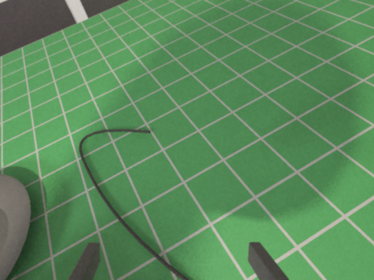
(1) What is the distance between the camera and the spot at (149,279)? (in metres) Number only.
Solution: 0.179
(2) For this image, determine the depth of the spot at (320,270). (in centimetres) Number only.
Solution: 17.6
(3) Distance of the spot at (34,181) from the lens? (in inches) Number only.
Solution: 9.7
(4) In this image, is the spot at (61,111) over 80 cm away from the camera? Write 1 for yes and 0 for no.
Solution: 0
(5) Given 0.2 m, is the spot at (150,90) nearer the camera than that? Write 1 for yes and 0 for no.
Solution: 0
